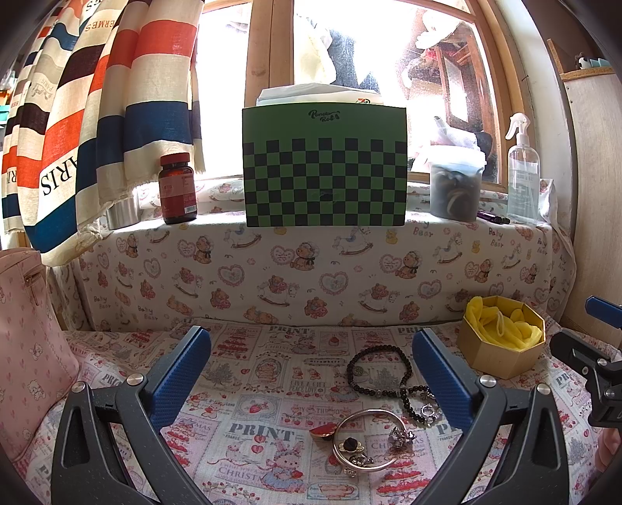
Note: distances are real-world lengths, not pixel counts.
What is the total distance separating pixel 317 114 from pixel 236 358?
278 mm

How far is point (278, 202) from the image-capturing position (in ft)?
0.793

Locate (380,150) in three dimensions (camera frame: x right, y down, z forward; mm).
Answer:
(72, -110, 217)

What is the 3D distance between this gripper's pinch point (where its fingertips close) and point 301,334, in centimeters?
18.2

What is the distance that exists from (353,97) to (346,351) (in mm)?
298

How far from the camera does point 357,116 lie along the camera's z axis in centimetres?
20.5

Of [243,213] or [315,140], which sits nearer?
[315,140]

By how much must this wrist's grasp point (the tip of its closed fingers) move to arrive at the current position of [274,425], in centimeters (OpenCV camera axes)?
(-2.8, 10.2, 3.0)

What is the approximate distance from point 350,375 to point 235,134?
435 millimetres

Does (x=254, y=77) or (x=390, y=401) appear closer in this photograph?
(x=390, y=401)

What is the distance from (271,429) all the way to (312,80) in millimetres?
751

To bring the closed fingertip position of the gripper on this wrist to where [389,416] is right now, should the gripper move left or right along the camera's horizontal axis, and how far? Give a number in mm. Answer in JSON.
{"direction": "right", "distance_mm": 70}

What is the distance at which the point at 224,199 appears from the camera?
1.212 feet

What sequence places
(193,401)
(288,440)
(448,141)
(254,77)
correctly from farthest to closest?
(448,141) > (254,77) > (193,401) > (288,440)

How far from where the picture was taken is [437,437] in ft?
0.438

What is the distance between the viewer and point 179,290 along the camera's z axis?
310 millimetres

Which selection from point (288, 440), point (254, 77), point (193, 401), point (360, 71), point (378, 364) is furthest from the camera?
point (360, 71)

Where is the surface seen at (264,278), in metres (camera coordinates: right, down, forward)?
(-0.057, 0.024, 0.299)

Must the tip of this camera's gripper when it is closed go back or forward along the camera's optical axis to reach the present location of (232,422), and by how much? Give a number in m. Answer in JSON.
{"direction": "forward", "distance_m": 0.031}

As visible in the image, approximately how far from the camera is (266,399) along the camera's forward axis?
18.9 cm

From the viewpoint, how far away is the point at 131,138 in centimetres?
21.6

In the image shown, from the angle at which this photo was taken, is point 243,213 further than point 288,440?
Yes

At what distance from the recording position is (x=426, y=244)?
0.274m

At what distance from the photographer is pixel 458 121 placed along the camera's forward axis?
26.25 inches

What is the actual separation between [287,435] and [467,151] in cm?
39.0

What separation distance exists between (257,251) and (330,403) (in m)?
0.189

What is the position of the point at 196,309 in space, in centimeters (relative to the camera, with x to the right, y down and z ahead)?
(-16.6, 7.3, 31.8)
